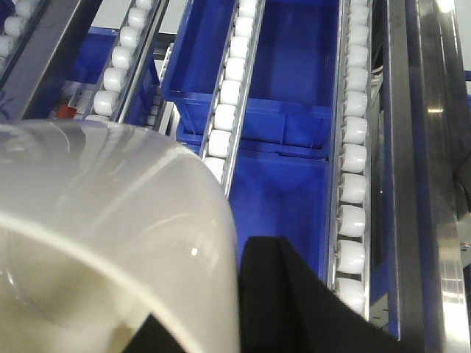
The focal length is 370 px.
How far off is the white block near [224, 114] from whoever took this picture? 42 cm
Does the white block near [224, 114] measure less than 1 cm from side to side? Answer yes or no. No
